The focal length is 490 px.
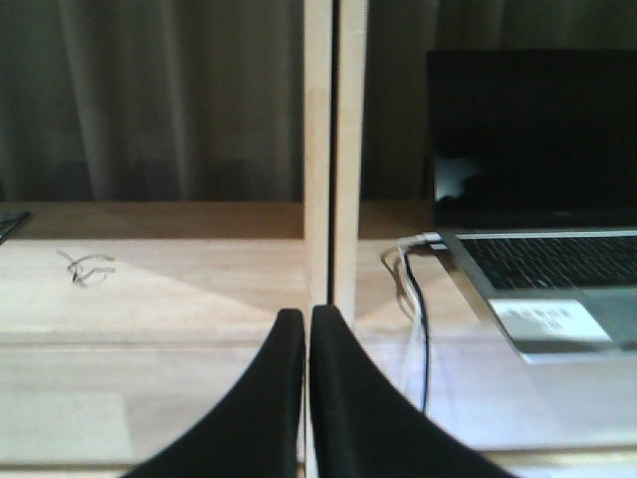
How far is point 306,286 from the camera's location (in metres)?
0.44

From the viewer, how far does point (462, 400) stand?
46.7cm

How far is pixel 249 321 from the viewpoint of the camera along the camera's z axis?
430mm

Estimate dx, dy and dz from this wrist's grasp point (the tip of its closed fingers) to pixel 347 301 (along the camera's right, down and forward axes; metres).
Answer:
(0.035, 0.040, 0.302)

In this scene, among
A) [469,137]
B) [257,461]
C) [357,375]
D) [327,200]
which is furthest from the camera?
[469,137]

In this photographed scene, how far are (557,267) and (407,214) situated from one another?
0.668 ft

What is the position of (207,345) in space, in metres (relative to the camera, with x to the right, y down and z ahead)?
(-0.086, 0.109, 0.428)

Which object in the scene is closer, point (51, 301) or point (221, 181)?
point (51, 301)

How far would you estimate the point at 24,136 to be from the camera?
731 millimetres

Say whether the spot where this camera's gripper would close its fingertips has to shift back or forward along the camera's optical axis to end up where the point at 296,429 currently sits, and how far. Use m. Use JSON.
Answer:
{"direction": "back", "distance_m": 0.049}

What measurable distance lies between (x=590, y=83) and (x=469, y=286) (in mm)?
320

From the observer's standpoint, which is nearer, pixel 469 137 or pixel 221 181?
pixel 469 137

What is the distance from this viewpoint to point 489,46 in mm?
701

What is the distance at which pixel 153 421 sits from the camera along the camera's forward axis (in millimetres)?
458

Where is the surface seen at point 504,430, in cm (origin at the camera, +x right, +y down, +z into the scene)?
(19.2, 20.7, 48.6)

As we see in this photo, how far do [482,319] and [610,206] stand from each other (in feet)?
0.93

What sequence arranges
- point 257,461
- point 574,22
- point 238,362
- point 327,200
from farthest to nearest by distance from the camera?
point 574,22
point 238,362
point 327,200
point 257,461

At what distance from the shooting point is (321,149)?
369mm

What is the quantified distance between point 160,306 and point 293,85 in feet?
1.28

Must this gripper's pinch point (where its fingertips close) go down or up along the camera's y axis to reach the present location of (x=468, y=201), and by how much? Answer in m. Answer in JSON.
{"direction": "up", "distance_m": 0.051}

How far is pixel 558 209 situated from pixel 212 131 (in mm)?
479

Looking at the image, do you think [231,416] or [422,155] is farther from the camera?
[422,155]

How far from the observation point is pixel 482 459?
61 mm

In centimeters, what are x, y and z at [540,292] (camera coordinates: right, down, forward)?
(21.6, 6.7, 45.8)

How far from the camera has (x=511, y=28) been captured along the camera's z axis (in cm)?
69.9

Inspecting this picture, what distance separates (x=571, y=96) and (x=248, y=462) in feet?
2.16

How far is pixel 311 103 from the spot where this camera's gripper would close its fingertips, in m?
0.26
